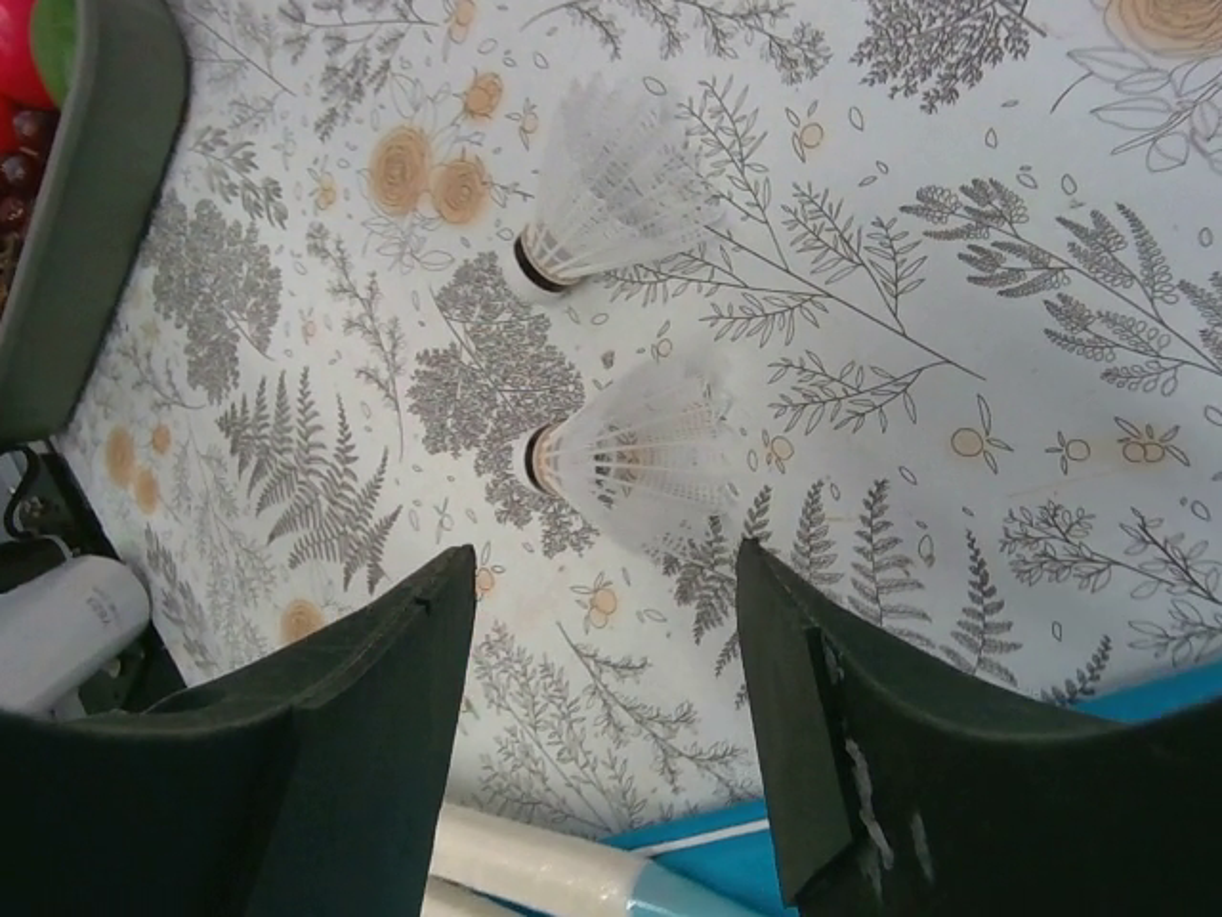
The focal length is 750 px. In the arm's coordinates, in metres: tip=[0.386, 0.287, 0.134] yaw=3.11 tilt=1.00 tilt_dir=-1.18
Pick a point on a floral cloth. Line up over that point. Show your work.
Floral cloth: at (957, 287)
Where the gripper would land: (796, 525)
Gap right in the picture ~ 0.050 m
Gap up in the picture ~ 0.072 m
Picture right, in the arm's axes = (cos(yaw), sin(yaw)) = (cos(3.11), sin(3.11)) = (-1.000, 0.032)
Picture up, in the arm's axes = (-sin(yaw), cos(yaw)) = (-0.032, -1.000)
Move = gap right * picture right + gap up * picture up = 0.050 * (-1.000, 0.032) + 0.072 * (-0.032, -1.000) = (-0.052, -0.070) m
Target = tip + move = (0.386, 0.287) + (-0.052, -0.070) = (0.334, 0.217) m
Distance to move = sqrt((-0.052)**2 + (-0.070)**2) = 0.087 m
Lined up already (within 0.02 m)? 0.087 >= 0.02, so no
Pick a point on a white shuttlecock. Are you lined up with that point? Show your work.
White shuttlecock: at (638, 459)
Where the gripper would land: (796, 525)
Gap right in the picture ~ -0.059 m
Gap up in the picture ~ 0.022 m
Picture right, in the arm's axes = (cos(yaw), sin(yaw)) = (cos(3.11), sin(3.11)) = (-1.000, 0.032)
Picture up, in the arm's axes = (-sin(yaw), cos(yaw)) = (-0.032, -1.000)
Move = gap right * picture right + gap up * picture up = -0.059 * (-1.000, 0.032) + 0.022 * (-0.032, -1.000) = (0.058, -0.024) m
Target = tip + move = (0.386, 0.287) + (0.058, -0.024) = (0.444, 0.263) m
Distance to move = sqrt(0.058**2 + (-0.024)**2) = 0.063 m
Lined up (within 0.02 m)? 0.063 >= 0.02, so no
